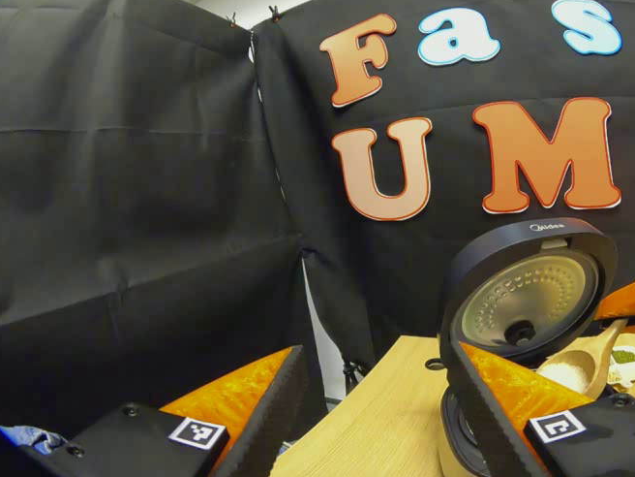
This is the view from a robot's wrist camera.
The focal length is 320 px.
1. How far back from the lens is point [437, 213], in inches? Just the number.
30.8
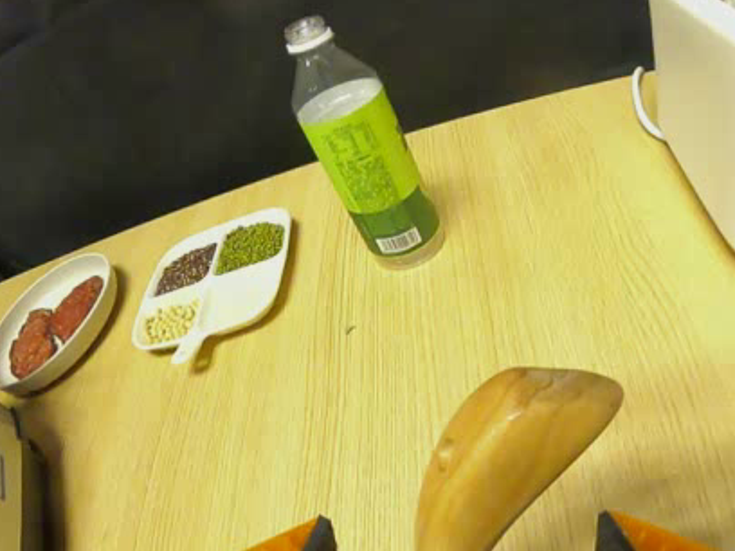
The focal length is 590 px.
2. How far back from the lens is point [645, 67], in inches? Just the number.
20.8
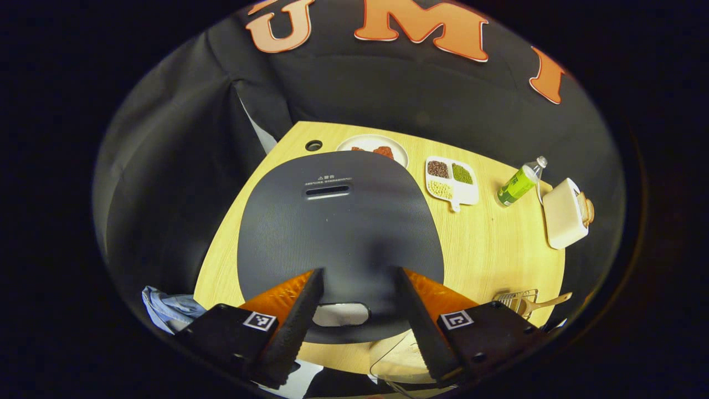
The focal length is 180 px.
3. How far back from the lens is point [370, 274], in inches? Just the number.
5.8
